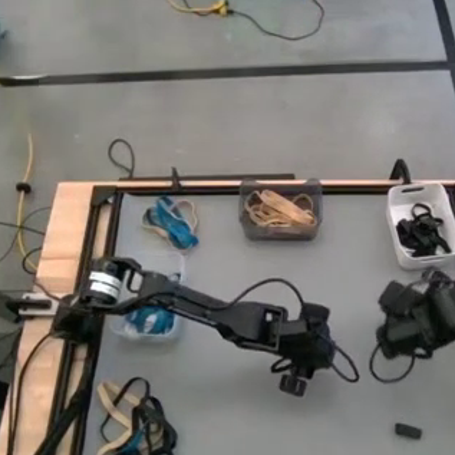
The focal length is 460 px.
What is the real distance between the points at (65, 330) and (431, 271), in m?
0.723
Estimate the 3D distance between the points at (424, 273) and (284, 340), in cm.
30.0
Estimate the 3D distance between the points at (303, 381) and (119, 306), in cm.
38.8
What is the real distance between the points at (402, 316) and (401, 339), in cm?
10.3
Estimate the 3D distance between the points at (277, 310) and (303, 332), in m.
0.072
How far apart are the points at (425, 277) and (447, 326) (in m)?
0.185
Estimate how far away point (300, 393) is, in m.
0.884
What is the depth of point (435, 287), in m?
0.867
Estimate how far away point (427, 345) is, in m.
0.738
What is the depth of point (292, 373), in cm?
90.8
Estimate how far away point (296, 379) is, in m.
0.890
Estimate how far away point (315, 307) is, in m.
0.926
